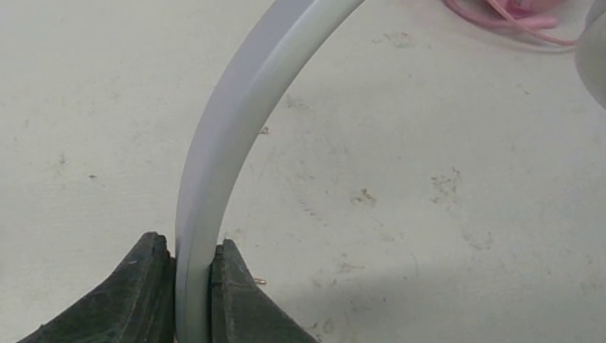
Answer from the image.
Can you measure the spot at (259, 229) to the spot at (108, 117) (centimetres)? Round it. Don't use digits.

Fifteen centimetres

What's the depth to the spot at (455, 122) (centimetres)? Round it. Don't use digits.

Fifty-one centimetres

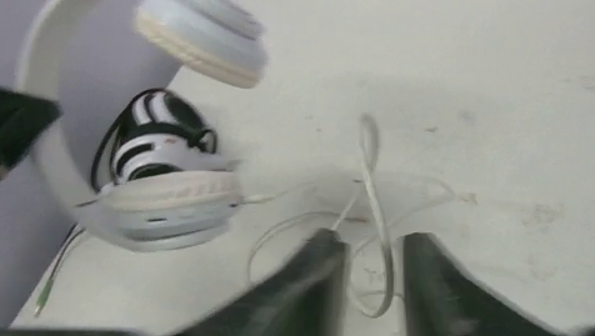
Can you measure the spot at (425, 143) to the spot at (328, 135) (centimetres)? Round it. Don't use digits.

Twelve centimetres

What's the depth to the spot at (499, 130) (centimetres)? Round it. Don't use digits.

Fifty centimetres

